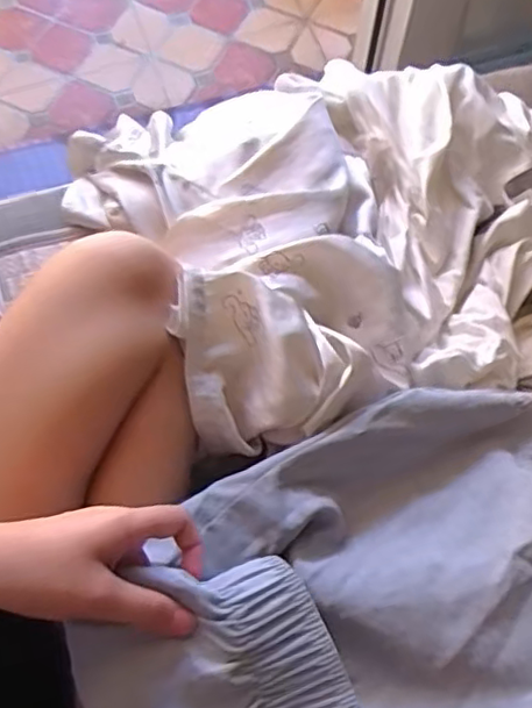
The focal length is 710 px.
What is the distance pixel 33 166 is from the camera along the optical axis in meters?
1.172

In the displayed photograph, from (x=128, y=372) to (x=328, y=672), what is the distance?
20.6 centimetres

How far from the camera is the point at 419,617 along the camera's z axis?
1.375 feet

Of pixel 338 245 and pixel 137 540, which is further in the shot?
pixel 338 245

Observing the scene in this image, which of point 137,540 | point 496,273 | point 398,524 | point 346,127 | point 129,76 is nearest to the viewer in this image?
point 137,540

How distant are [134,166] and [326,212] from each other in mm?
174

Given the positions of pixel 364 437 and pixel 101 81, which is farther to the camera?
pixel 101 81

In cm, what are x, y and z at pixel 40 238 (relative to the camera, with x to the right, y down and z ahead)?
(-19.0, -9.6, 59.0)

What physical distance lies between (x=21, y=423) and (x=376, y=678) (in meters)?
0.264

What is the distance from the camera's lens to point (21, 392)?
426 millimetres

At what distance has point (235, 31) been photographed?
49.12 inches

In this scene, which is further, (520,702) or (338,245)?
(338,245)

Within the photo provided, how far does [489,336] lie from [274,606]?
249 millimetres

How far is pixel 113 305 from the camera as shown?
0.426 meters

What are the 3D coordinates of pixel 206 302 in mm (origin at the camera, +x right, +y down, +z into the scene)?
(-38, -33, 452)

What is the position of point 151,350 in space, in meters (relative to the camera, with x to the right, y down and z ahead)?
(-0.071, -0.002, 0.438)

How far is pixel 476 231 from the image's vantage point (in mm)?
572

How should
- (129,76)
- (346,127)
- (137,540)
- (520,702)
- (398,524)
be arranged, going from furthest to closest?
(129,76), (346,127), (398,524), (520,702), (137,540)

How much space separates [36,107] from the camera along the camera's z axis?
3.910 feet

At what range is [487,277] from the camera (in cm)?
54.9

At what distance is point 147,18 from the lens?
1.233m

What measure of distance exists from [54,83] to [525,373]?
0.995 metres

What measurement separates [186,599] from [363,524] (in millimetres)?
148
